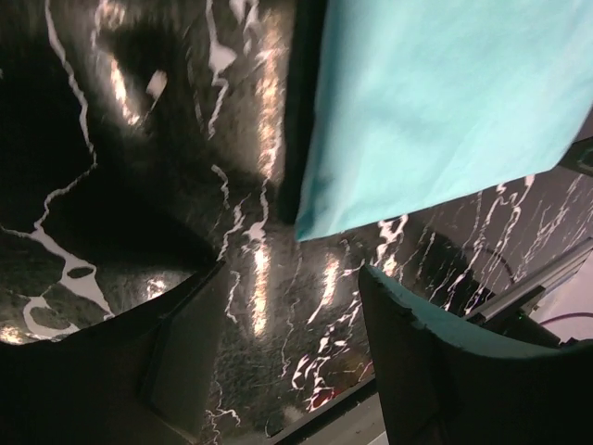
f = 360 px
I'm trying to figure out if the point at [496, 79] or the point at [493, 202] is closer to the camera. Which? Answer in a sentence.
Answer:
Of the point at [496, 79] and the point at [493, 202], nearest the camera position is the point at [496, 79].
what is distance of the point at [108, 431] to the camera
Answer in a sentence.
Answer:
The distance between the lens and the point at [108, 431] is 6.3 cm.
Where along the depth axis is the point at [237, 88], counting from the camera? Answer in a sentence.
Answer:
The z-distance from the camera to the point at [237, 88] is 11.7 cm.
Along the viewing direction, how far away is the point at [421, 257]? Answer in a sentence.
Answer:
The point at [421, 257] is at a depth of 26.0 cm.
